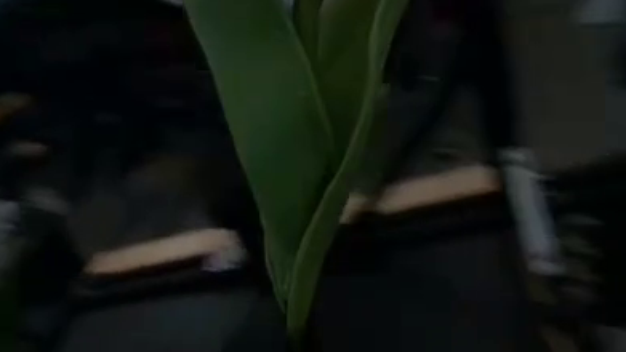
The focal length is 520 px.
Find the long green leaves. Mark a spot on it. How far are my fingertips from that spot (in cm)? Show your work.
Where the fingertips would meet: at (297, 325), depth: about 11.0 cm
Long green leaves: at (285, 133), depth: about 10.2 cm
Forward = object depth - fingertip depth = 10.2 - 11.0 = -0.8 cm
Right of the fingertips: about -0.3 cm
Down from the fingertips: about -3.9 cm
Straight-line distance = sqrt(forward^2 + right^2 + down^2) = sqrt((-0.8)^2 + (-0.3)^2 + (-3.9)^2) = 4.0 cm
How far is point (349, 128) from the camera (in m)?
0.10
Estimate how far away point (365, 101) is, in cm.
10.2
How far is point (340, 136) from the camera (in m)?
0.10
